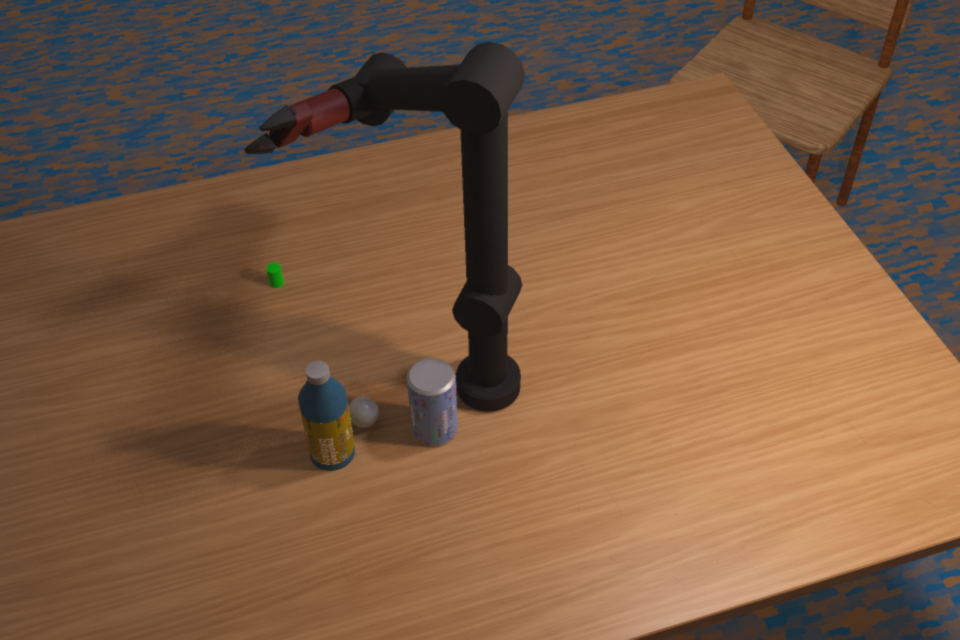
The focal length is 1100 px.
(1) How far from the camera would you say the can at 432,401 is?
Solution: The can at 432,401 sits about 1.48 meters away.
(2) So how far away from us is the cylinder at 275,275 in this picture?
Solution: That's 1.75 meters.
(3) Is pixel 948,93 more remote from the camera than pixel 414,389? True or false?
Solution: true
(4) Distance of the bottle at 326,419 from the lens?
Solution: Roughly 1.44 meters from the viewpoint.
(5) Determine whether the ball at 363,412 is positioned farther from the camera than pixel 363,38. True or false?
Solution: false
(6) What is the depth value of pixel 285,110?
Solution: 1.42 meters or so.
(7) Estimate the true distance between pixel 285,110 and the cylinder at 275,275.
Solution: I'd say 0.40 meters.
